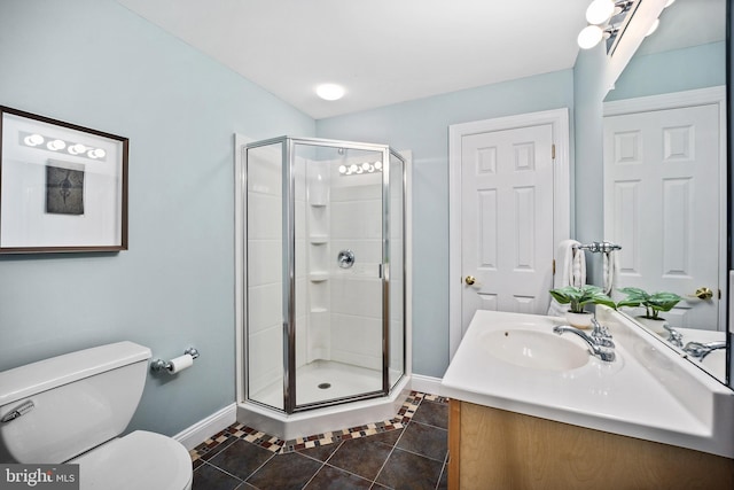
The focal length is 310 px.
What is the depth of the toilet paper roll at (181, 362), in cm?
161.9
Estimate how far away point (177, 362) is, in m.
1.587
